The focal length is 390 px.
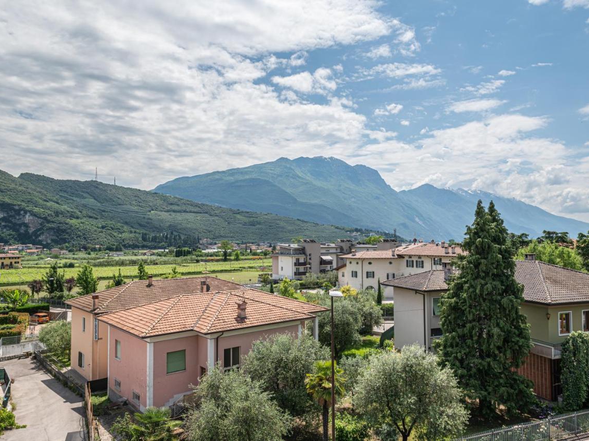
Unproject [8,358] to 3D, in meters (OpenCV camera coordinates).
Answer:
(-24.48, 11.88, 33.81)

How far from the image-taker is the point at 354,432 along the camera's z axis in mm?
16094

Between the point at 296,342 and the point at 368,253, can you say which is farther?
the point at 368,253

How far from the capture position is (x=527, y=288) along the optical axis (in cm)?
2352

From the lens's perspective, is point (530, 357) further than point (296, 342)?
Yes

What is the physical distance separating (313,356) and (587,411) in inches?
488

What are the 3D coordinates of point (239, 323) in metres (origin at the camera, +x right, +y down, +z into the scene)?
(-2.84, 5.36, 20.49)

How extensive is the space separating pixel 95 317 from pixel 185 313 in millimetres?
7126

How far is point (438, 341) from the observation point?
21183 mm

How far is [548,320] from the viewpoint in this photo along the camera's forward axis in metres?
22.0

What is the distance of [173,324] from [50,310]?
46.1 m

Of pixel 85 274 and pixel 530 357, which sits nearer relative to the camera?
pixel 530 357

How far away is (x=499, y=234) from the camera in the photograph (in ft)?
64.4

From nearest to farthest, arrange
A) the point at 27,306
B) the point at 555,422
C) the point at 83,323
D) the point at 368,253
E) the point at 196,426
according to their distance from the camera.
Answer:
the point at 196,426
the point at 555,422
the point at 83,323
the point at 27,306
the point at 368,253

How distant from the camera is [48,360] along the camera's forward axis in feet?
103

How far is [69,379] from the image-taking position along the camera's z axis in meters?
26.0

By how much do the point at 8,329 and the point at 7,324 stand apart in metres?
6.34

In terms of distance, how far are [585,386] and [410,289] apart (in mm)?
11118

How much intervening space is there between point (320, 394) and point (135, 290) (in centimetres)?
1769

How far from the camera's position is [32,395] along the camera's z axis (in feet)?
80.1

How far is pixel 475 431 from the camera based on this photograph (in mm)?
17617

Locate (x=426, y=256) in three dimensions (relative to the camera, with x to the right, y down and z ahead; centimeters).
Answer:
(2106, 585, 6263)

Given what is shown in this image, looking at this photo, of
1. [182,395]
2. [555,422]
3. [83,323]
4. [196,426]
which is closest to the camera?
[196,426]
